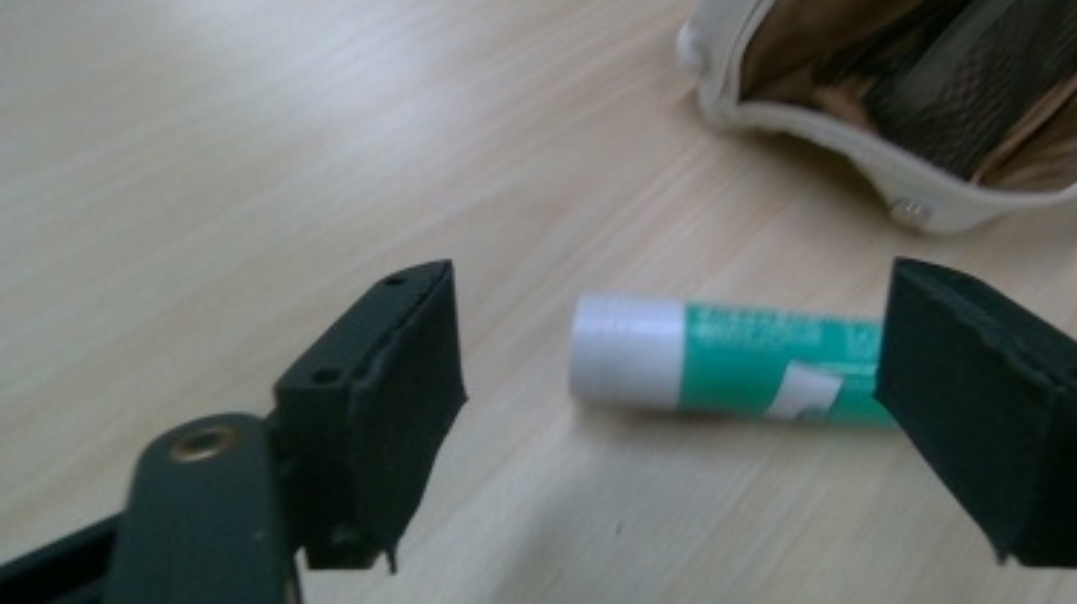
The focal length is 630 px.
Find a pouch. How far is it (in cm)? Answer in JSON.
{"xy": [971, 47], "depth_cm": 17.9}
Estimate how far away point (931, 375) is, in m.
0.085
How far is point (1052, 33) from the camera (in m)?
0.207
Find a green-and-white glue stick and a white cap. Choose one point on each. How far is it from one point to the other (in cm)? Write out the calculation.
Green-and-white glue stick: pixel (666, 355), depth ≈ 14.3 cm
White cap: pixel (629, 332), depth ≈ 14.5 cm
Gap in the image plane ≈ 1.0 cm
Depth gap = 14.5 - 14.3 = 0.2 cm
Straight-line distance = √(gap in the image plane² + depth gap²) = √(1.0² + 0.2²) = 1.0 cm
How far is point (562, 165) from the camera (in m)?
0.210
